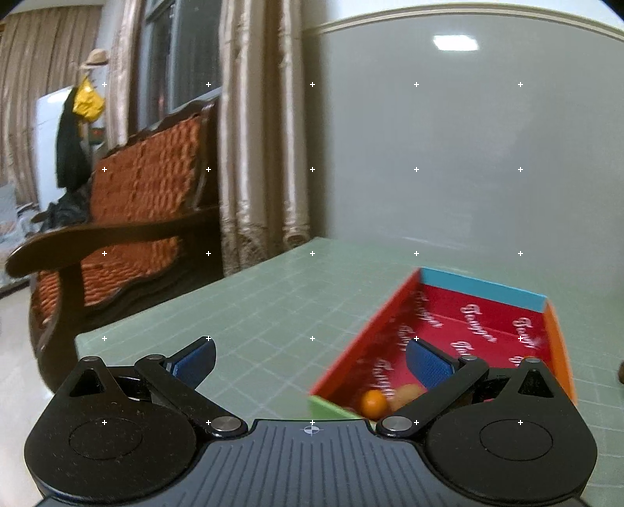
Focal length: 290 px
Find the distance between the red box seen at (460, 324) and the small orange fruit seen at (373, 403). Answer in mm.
182 mm

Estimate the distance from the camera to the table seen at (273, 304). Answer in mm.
371 mm

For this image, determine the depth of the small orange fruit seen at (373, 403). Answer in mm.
190 mm

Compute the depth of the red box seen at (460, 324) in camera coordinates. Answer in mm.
311 mm

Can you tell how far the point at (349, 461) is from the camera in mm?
49 mm

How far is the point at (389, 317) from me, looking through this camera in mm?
259 mm

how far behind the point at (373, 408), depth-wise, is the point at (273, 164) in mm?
459 mm

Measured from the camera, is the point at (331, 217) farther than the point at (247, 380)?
Yes

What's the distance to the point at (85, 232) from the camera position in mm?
451 mm

